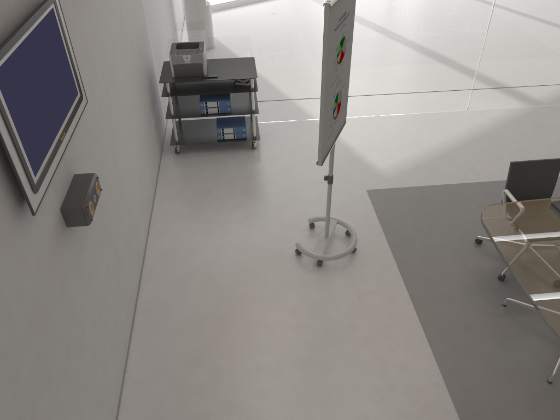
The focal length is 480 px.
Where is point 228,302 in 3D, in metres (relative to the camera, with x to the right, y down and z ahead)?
(-0.39, 0.71, 3.71)

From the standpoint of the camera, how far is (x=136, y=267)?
3.82m

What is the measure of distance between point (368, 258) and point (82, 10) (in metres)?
2.76

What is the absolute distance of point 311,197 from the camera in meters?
4.75

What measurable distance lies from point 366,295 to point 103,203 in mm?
2033

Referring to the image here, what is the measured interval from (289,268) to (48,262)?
2.16 meters

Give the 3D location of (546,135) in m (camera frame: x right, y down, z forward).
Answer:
(3.07, -0.86, 5.60)

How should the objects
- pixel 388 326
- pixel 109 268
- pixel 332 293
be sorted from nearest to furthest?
pixel 109 268 < pixel 388 326 < pixel 332 293

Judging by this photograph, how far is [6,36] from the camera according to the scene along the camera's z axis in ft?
6.27

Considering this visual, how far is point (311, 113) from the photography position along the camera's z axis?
592 cm

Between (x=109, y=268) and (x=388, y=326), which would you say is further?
(x=388, y=326)

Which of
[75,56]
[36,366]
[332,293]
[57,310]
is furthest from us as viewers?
[332,293]

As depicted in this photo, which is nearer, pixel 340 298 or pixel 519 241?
pixel 519 241

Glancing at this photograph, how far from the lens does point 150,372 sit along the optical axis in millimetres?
3250

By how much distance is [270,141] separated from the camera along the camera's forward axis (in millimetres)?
5584

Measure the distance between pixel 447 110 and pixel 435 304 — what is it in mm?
3248

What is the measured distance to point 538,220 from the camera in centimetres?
331

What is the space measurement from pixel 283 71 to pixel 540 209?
3211 mm

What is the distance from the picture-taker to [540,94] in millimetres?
6075

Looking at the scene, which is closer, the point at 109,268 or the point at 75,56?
the point at 75,56

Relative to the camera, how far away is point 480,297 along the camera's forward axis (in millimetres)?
3714

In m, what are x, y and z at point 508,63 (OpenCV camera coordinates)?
(2.72, -1.75, 5.77)

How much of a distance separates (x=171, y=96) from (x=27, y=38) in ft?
9.91
